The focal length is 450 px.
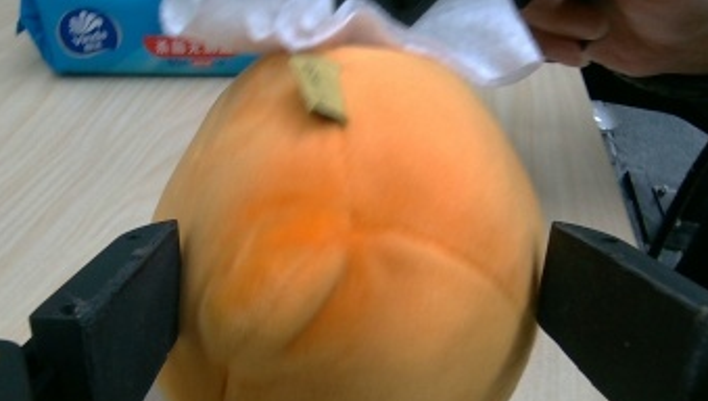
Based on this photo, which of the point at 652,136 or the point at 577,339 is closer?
the point at 577,339

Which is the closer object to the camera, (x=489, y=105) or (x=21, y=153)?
(x=21, y=153)

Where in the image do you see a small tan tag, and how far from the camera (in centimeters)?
(318,86), 8.2 centimeters

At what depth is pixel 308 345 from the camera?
0.074m

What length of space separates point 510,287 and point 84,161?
0.741ft

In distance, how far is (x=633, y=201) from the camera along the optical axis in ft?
4.134

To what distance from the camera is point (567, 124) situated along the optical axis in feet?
1.045

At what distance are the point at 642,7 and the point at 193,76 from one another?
0.813 ft

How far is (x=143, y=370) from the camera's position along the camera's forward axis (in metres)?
0.072

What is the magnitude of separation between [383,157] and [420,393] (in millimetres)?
41

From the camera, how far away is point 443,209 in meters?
0.081

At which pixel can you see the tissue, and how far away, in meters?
[339,13], 0.113 meters

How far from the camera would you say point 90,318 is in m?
0.057

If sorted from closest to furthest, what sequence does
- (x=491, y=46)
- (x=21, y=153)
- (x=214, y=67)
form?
1. (x=491, y=46)
2. (x=21, y=153)
3. (x=214, y=67)

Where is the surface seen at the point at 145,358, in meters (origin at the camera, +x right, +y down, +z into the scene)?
(-0.036, 0.027, 0.073)

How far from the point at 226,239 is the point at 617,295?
0.068m

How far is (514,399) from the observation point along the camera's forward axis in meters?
0.172

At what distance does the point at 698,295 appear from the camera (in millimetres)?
70

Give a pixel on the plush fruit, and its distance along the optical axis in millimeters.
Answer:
(349, 268), 75 millimeters

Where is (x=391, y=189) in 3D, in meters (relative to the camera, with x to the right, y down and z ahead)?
(0.006, -0.002, 0.079)
